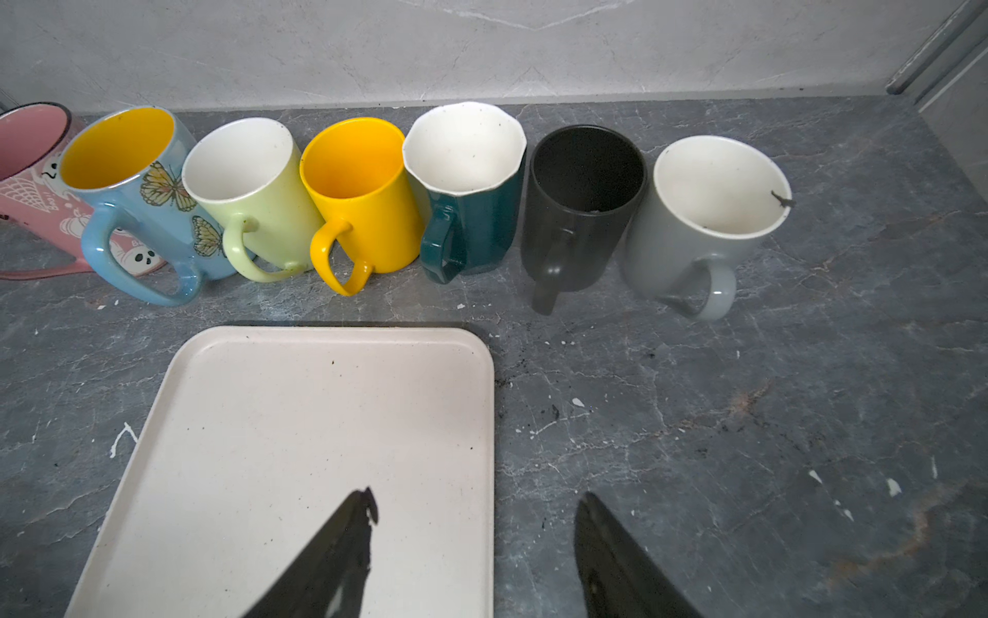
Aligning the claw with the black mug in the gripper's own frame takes 9.9 centimeters to the right and 5.1 centimeters up.
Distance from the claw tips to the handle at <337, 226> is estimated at 21.1 centimeters.
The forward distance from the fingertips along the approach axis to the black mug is 23.7 centimeters.
